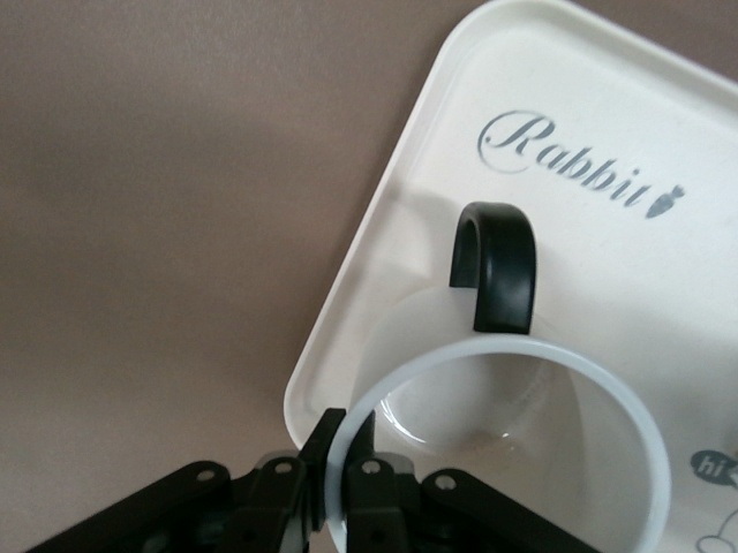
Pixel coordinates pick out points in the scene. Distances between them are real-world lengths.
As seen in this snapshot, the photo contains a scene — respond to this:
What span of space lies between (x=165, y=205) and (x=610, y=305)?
0.672 ft

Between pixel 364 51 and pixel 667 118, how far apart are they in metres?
0.125

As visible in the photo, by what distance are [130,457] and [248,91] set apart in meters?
0.194

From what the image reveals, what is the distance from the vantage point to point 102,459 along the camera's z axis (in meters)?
0.235

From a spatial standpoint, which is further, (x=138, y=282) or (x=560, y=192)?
(x=138, y=282)

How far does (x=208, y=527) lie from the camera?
10.6 centimetres

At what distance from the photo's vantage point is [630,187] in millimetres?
185

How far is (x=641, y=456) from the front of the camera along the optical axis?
128mm

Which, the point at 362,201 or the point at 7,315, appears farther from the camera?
the point at 7,315

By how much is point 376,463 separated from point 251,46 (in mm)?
169

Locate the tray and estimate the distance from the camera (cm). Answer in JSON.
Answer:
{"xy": [382, 264], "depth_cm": 19.8}

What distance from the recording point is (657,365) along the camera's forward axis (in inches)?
7.92

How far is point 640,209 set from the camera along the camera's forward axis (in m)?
0.186

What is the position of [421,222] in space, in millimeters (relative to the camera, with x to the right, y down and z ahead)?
(21, -25, 193)

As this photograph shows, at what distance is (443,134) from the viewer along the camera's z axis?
184mm

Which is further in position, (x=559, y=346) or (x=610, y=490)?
(x=610, y=490)

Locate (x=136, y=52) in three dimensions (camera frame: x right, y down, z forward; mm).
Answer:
(-101, -98, 189)

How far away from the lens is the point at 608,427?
0.143 meters
